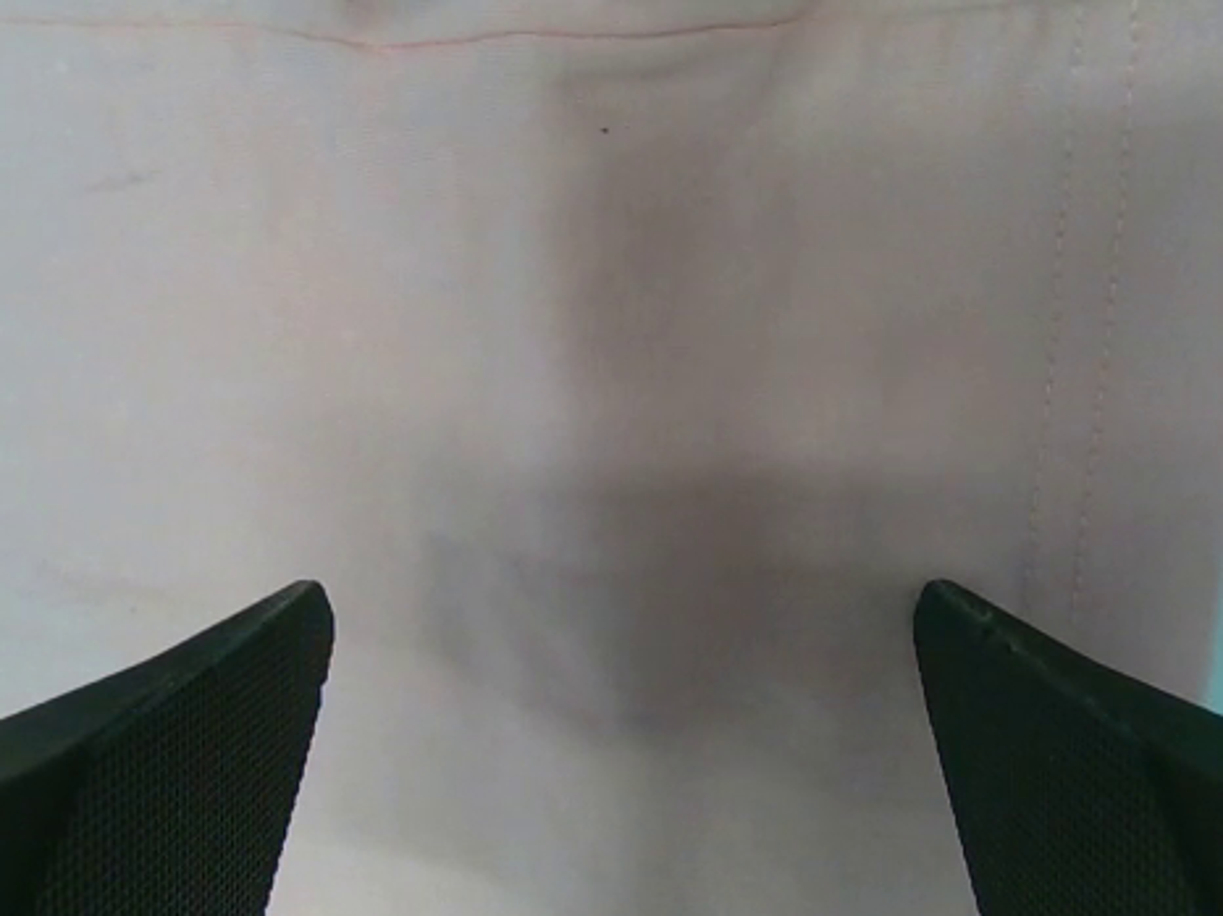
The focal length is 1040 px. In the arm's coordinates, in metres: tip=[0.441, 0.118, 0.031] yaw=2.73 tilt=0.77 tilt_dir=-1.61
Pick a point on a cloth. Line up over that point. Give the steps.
Cloth: at (620, 297)
Spot straight below the gripper: (659, 575)
Error right in the picture ≈ -0.006 m
Error up in the picture ≈ 0.043 m
Picture right, in the arm's axes = (cos(yaw), sin(yaw)) = (cos(2.73), sin(2.73)) = (-0.916, 0.400)
Picture up, in the arm's axes = (-sin(yaw), cos(yaw)) = (-0.400, -0.916)
Move = error right × picture right + error up × picture up = -0.006 × (-0.916, 0.400) + 0.043 × (-0.400, -0.916) = (-0.012, -0.042) m
Goal = tip + move = (0.441, 0.118) + (-0.012, -0.042) = (0.429, 0.076) m
Distance to move = √((-0.012)² + (-0.042)²) = 0.044 m
Lined up already (within 0.02 m)? 0.044 ≥ 0.02, so no
